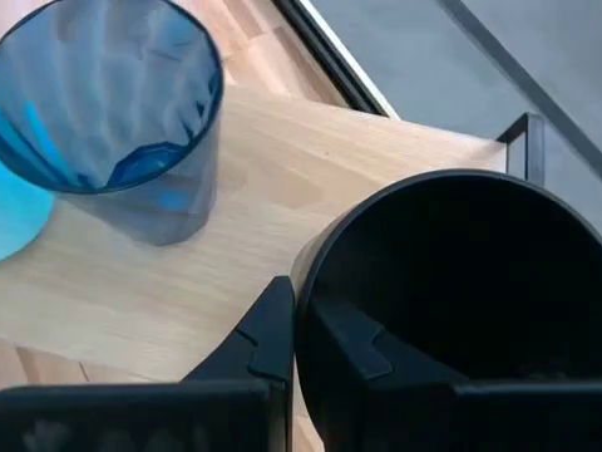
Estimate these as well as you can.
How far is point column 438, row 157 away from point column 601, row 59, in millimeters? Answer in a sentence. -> The distance from point column 438, row 157 to point column 601, row 59 is 1906 millimeters.
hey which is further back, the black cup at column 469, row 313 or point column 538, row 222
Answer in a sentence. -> For the black cup at column 469, row 313 versus point column 538, row 222, the deeper object is the black cup at column 469, row 313.
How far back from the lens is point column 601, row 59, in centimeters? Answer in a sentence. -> The depth of point column 601, row 59 is 171.3 centimeters.
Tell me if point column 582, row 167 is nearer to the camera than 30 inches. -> no
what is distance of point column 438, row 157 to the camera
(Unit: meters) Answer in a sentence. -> Point column 438, row 157 is at a depth of 0.280 meters.
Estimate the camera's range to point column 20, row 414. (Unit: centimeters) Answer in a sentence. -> The distance between the lens and point column 20, row 414 is 3.2 centimeters.
